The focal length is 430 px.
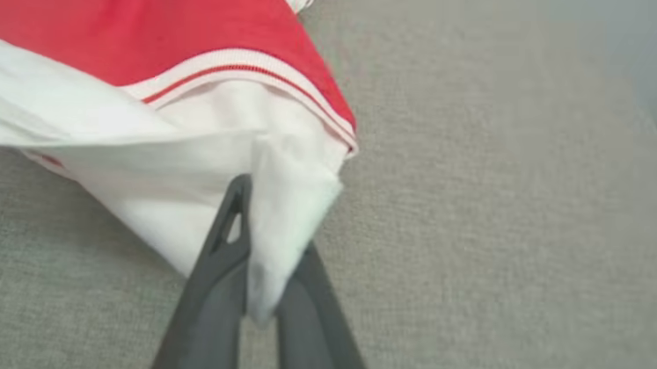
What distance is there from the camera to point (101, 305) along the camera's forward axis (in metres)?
0.142

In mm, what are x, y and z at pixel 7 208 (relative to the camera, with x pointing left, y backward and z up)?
(121, -147, -10)

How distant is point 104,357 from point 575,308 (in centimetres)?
19.1

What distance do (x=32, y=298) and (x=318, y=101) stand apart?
0.119 meters

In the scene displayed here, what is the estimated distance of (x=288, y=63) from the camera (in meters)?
0.142

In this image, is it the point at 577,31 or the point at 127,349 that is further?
the point at 577,31

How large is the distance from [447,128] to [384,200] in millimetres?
66

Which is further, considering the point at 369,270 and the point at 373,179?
the point at 373,179

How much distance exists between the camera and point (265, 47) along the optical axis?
142 mm

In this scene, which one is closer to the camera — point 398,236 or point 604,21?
point 398,236

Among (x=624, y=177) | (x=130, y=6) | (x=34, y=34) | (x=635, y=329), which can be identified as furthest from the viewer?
(x=624, y=177)

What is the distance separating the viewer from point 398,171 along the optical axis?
214 millimetres

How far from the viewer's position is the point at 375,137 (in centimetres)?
22.2

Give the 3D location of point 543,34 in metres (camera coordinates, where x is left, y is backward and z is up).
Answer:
(-0.159, -0.338, 0.112)

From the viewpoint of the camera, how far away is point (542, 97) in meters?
0.286

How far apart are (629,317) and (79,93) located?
0.776 ft

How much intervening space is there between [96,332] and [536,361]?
166 mm

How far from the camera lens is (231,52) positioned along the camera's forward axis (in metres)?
0.139

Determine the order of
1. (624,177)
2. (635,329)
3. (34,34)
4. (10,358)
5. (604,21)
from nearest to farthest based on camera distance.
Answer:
1. (10,358)
2. (34,34)
3. (635,329)
4. (624,177)
5. (604,21)

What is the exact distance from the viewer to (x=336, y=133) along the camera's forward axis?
0.143 m

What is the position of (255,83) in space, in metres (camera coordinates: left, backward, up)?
(0.023, -0.133, 0.032)

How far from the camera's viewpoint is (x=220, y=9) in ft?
0.501

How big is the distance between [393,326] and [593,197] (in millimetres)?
143
